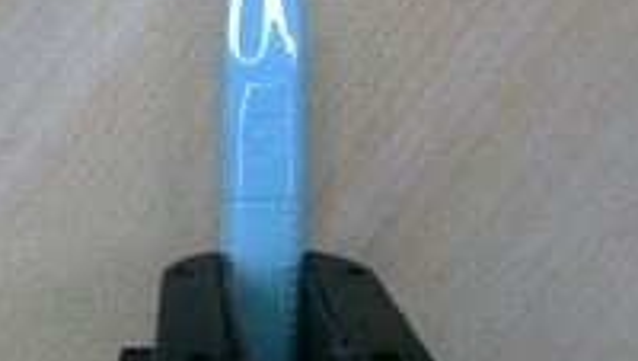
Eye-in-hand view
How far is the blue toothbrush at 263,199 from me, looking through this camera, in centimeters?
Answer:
9.0 cm.
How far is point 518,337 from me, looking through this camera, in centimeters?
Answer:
12.4 cm.
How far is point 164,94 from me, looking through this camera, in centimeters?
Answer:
11.6 cm.
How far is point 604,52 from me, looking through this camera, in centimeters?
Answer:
12.7 cm.
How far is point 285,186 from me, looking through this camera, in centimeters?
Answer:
9.1 cm.
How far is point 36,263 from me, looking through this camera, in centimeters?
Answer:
11.1 cm.
